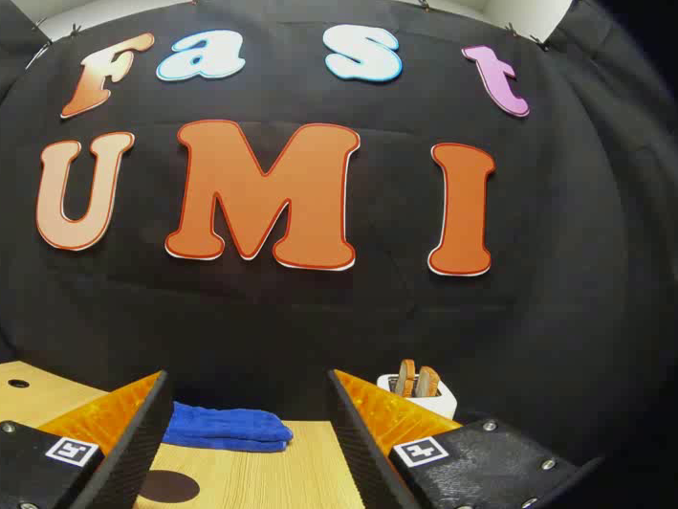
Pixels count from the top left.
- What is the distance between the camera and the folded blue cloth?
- 38.7 cm.
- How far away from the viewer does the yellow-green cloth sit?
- Not in this picture.
